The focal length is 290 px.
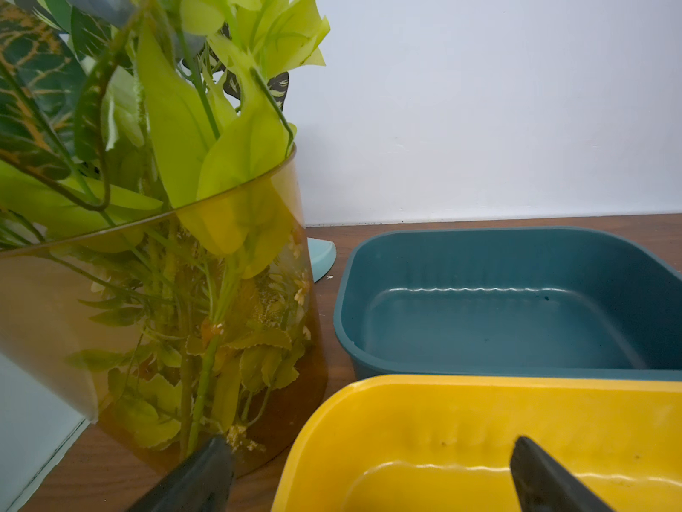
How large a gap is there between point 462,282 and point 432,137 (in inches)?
8.96

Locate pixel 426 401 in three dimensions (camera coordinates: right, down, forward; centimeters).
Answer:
(4.8, 7.6, 15.0)

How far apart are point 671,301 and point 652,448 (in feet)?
0.34

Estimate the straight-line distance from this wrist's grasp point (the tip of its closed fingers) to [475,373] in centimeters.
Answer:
8.7

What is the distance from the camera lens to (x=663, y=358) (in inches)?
7.07

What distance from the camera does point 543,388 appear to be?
13.4 cm

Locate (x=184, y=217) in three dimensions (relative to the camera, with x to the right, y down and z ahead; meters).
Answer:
(-0.062, -0.014, 0.123)

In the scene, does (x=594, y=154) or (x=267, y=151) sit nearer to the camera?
(x=267, y=151)

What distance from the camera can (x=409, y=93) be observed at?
1.329 feet

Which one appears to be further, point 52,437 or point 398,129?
point 398,129

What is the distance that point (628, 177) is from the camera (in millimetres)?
393

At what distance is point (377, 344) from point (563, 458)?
0.15 m

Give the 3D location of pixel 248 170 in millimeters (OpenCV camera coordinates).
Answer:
(-38, -33, 128)

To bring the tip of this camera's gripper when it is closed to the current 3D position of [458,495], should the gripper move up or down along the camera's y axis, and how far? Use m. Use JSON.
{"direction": "down", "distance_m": 0.072}

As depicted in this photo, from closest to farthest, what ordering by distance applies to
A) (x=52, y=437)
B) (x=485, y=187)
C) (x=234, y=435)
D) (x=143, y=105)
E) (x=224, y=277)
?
(x=143, y=105)
(x=224, y=277)
(x=234, y=435)
(x=52, y=437)
(x=485, y=187)

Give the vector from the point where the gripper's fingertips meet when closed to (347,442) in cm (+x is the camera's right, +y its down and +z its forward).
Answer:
(-0.4, 4.1, 6.4)

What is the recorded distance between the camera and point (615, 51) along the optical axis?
338 mm

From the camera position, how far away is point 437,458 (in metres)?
0.16

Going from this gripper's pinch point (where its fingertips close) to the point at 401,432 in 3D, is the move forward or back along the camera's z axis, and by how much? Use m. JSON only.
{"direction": "forward", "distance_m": 0.070}

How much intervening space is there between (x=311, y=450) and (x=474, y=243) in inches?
9.03

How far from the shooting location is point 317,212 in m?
0.51

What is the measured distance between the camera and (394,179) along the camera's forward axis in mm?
463

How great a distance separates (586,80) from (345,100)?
1.031 feet

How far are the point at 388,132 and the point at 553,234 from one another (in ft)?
0.87

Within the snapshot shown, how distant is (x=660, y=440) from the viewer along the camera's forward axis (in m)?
0.13

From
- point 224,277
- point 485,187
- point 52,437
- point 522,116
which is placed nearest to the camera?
point 224,277

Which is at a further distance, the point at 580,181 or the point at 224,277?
the point at 580,181
